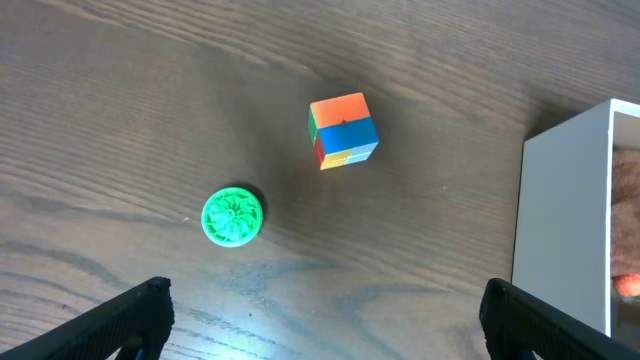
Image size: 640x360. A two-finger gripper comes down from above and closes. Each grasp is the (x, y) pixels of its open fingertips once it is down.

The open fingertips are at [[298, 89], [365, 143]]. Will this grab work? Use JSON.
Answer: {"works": false, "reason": "finger_hits_object"}

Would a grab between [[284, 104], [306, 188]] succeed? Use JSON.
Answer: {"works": false, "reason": "misses"}

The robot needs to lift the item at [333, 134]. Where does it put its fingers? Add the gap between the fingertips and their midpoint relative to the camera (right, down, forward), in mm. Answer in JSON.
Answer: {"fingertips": [[327, 96], [350, 178]], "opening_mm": 84, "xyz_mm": [15, -42, 310]}

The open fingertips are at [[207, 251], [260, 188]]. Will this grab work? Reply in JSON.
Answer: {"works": true}

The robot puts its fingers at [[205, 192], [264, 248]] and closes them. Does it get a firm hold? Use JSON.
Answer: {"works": true}

